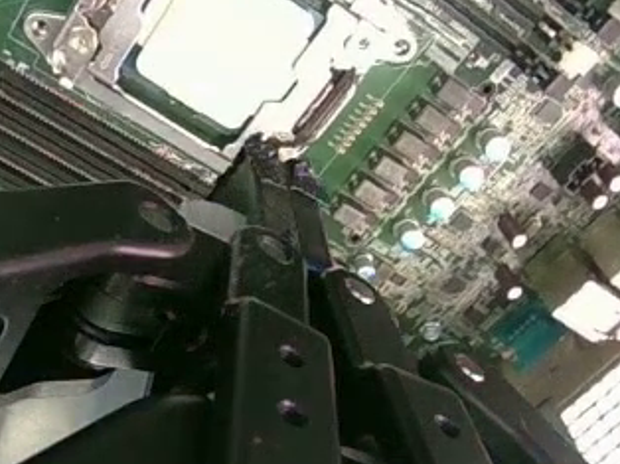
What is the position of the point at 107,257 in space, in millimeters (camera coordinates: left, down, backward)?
(26, 3, -97)

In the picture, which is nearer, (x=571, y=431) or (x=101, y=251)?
(x=101, y=251)

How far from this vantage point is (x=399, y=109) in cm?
25.5

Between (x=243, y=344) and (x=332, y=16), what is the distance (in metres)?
0.159

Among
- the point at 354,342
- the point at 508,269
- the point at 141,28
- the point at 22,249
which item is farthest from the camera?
the point at 508,269

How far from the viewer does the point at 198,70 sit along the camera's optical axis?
9.11 inches

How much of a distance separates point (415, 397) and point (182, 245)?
0.121 ft

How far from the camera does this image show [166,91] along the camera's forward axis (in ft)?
0.780

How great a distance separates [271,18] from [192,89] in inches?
1.24

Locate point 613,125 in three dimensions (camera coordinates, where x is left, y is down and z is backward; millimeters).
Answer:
(-97, -34, -266)

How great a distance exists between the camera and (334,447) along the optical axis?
8.2 centimetres

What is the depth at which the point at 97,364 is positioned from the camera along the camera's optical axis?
0.104 m

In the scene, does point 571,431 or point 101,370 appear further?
point 571,431

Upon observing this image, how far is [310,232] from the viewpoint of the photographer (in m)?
0.142

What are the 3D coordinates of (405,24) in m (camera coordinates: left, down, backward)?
(-0.028, -0.062, -0.240)

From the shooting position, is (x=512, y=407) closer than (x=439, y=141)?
Yes

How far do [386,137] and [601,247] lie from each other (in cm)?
8.3

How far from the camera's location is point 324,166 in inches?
10.32

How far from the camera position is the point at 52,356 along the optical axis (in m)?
0.103

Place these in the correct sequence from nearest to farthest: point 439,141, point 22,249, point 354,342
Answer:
point 22,249
point 354,342
point 439,141

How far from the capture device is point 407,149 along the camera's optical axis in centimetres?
25.6

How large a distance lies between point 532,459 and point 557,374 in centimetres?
19.3

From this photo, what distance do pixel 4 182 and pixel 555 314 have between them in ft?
0.610
